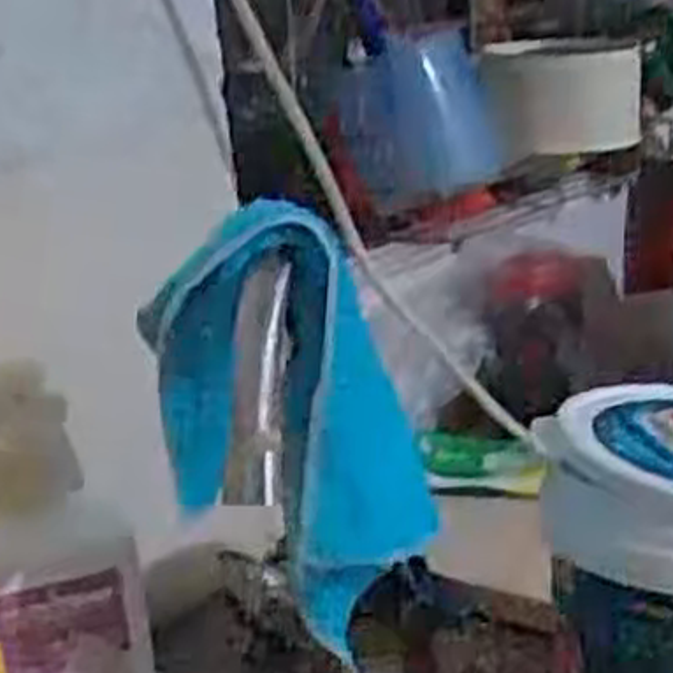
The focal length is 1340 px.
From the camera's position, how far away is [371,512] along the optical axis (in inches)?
20.85

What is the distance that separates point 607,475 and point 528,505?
0.322m

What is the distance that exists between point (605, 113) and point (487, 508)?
273mm

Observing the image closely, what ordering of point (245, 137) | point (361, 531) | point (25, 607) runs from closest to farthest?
1. point (361, 531)
2. point (25, 607)
3. point (245, 137)

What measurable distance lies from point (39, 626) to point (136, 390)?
13.1 centimetres

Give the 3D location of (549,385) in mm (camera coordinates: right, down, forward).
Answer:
(139, 32, 876)

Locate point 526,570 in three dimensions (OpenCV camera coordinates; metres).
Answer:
(0.122, 0.150, 0.856)

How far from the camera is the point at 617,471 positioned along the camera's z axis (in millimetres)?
524

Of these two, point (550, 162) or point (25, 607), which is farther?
point (550, 162)

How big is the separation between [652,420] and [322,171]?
0.294 meters

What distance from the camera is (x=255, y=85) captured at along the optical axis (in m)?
0.753

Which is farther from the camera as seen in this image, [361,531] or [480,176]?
[480,176]

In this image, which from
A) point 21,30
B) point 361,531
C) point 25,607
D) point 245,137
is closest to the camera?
point 361,531

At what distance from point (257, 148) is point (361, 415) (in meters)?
0.285

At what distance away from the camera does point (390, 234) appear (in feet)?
2.769

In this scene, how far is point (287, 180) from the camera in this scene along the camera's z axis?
79.6 cm

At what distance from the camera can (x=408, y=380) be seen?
0.885 m

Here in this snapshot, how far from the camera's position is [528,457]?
0.866m

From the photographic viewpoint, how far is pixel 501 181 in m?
0.870

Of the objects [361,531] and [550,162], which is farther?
[550,162]

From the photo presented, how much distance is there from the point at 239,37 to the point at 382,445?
0.958 feet

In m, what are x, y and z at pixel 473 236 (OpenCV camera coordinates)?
(0.088, -0.064, 0.867)

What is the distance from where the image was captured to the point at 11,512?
59.9 centimetres
